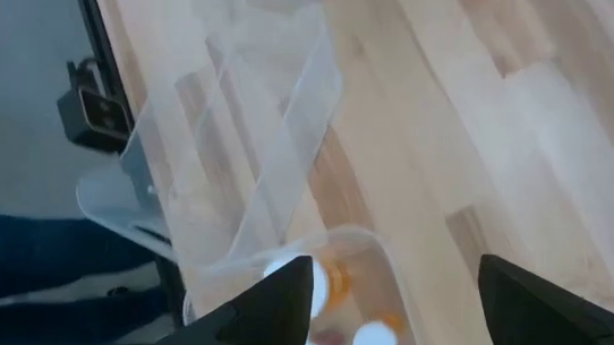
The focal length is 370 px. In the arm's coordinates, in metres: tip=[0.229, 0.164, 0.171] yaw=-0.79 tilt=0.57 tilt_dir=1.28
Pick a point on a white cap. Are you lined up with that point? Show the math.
White cap: at (375, 338)
Going straight down, the gripper lands at: (446, 261)
Offset right in the image ≈ -0.037 m
Offset up in the image ≈ -0.046 m
Image right, in the arm's axes = (cos(yaw), sin(yaw)) = (cos(-0.79), sin(-0.79)) = (0.704, -0.710)
Image up, in the arm's axes = (-sin(yaw), cos(yaw)) = (0.710, 0.704)
Move = offset right × image right + offset up × image up = -0.037 × (0.704, -0.710) + (-0.046) × (0.710, 0.704) = (-0.059, -0.006) m
Target = tip + move = (0.229, 0.164) + (-0.059, -0.006) = (0.170, 0.158) m
Length of the move = √((-0.059)² + (-0.006)²) = 0.059 m
Lined up (within 0.02 m)? 0.059 ≥ 0.02, so no
